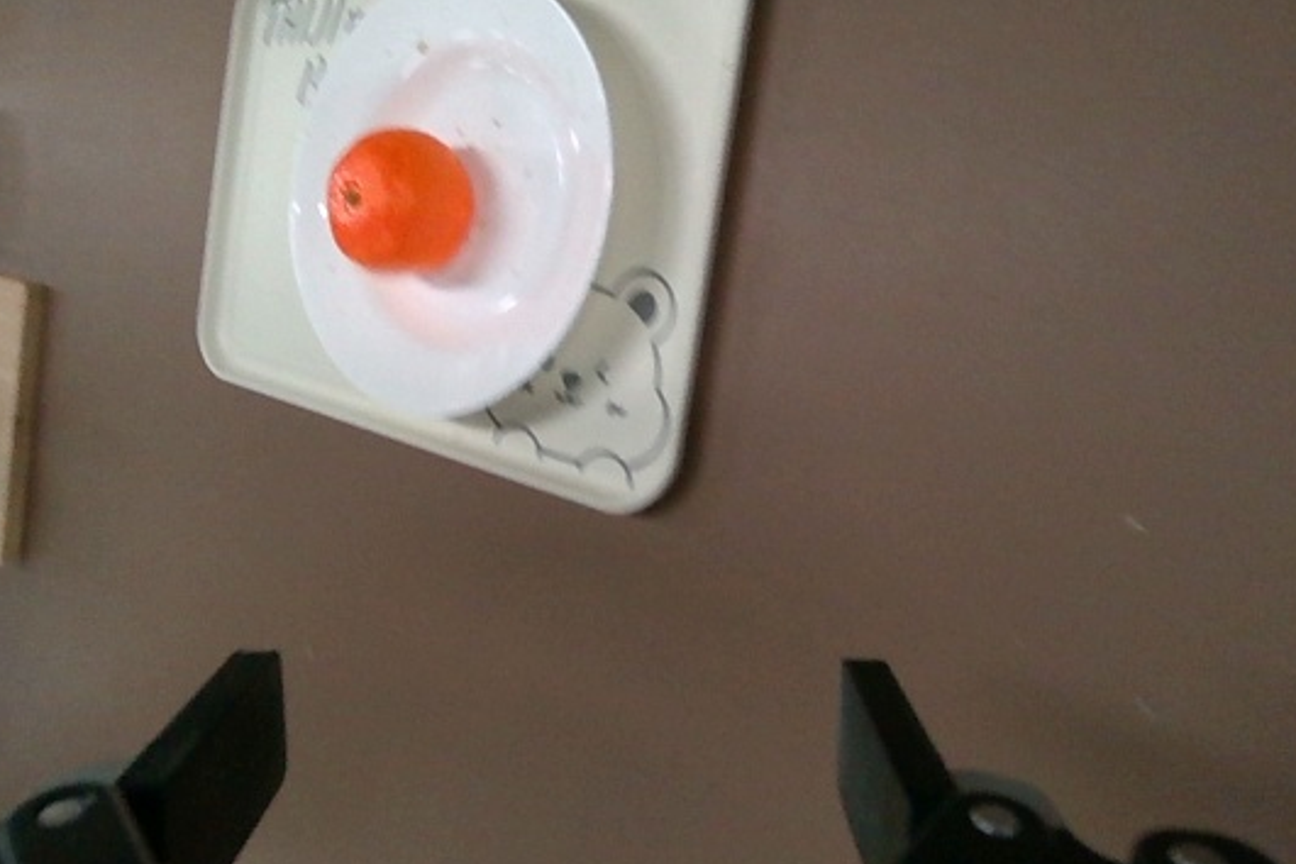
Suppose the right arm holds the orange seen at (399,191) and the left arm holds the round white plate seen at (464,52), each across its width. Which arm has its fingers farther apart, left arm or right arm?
left arm

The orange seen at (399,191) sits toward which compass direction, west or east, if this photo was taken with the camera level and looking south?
east

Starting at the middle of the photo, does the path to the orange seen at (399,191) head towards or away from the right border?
away from

